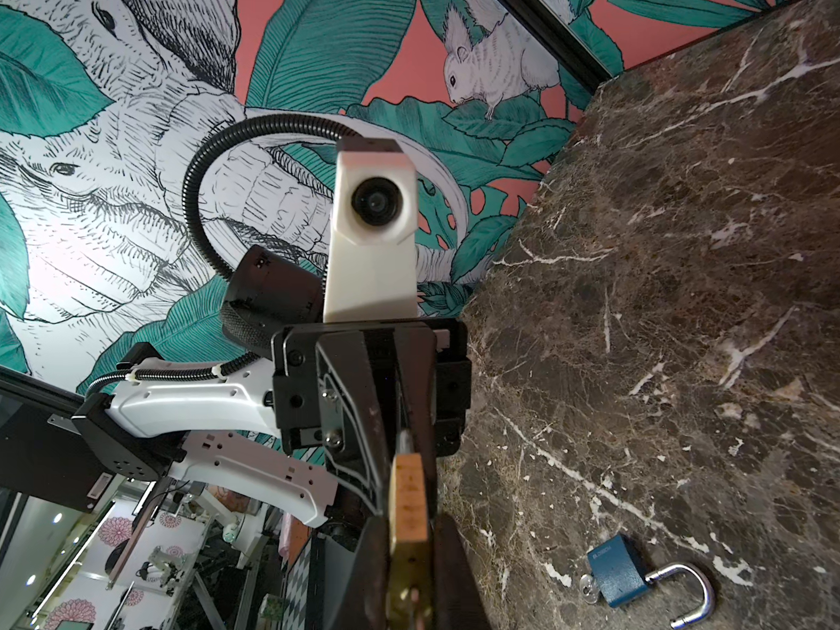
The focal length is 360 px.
Is the small blue padlock found on the right side of the jaws from the camera's view?
A) Yes
B) No

A)

vertical distance from gripper axis to the small blue padlock (end-effector frame)?
A) 190 millimetres up
B) 190 millimetres down

B)

How far to go forward till I'm level with the small blue padlock?
A) 97 millimetres
B) 199 millimetres

A)

